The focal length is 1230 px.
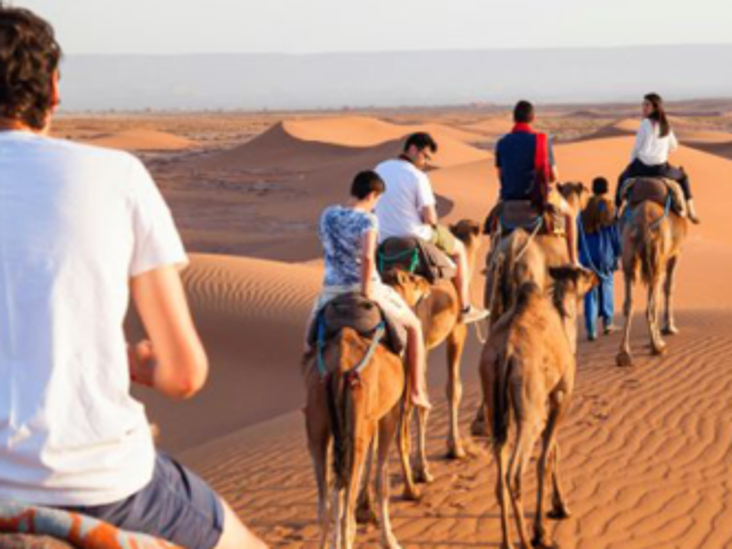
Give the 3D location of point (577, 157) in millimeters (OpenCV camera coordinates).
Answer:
(7205, -4019, 41554)

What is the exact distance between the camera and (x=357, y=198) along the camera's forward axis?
7.96 metres

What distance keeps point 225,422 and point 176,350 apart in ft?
45.9

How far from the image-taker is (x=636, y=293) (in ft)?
76.2

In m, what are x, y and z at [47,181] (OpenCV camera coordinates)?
(-0.68, -0.20, 2.66)

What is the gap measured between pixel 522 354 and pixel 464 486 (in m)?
2.21

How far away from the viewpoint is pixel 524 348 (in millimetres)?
7951

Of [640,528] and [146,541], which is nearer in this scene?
[146,541]

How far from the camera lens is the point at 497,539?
28.4 feet

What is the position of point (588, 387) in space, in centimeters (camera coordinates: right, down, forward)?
(235, 120, 1287)

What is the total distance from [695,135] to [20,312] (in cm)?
7688

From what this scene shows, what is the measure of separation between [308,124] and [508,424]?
68.4 m

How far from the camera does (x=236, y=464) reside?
11.9 meters

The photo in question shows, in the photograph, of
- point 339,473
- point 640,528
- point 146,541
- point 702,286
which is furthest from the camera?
point 702,286

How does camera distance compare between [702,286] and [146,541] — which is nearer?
[146,541]

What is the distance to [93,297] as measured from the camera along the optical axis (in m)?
2.69

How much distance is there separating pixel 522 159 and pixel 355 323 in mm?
4248

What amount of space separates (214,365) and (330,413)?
1152 centimetres

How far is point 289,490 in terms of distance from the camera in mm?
10360

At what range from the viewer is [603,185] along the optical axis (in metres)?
14.4

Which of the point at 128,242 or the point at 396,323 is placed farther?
the point at 396,323

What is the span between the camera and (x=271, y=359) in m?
18.7

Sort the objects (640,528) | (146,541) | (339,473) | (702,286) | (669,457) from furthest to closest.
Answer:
1. (702,286)
2. (669,457)
3. (640,528)
4. (339,473)
5. (146,541)
